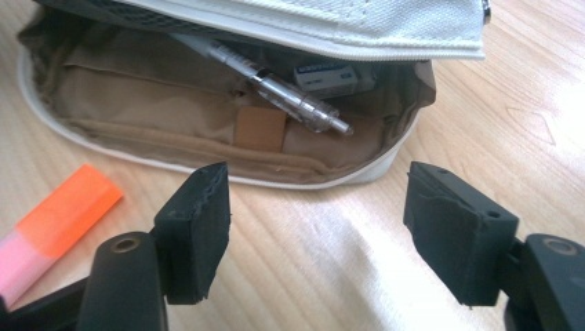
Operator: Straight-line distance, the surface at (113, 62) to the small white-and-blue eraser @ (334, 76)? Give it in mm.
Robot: 129 mm.
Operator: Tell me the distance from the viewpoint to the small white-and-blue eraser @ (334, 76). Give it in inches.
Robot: 6.1 in.
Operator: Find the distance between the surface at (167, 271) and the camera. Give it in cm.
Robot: 6.9 cm.
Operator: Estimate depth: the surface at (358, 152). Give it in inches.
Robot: 5.9 in.
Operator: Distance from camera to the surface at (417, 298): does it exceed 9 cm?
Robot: Yes.
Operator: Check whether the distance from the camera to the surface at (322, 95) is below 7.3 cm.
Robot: No.
